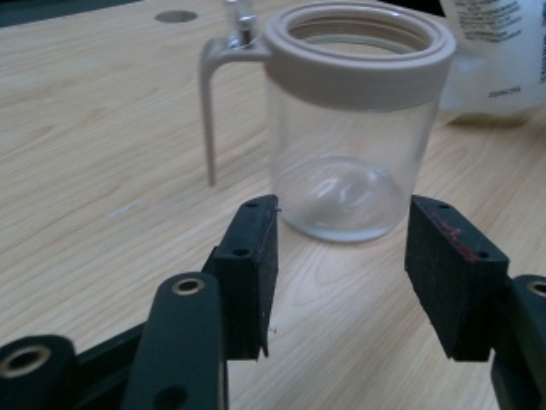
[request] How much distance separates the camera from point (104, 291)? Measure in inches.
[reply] ~6.8 in
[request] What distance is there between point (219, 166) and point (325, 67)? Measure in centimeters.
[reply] ~12.3 cm
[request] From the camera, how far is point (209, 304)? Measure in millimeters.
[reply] ~63 mm
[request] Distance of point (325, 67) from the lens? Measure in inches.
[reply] ~5.0 in
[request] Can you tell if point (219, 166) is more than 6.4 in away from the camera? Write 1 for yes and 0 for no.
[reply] 1
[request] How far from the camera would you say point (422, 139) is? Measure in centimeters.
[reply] ~15.7 cm
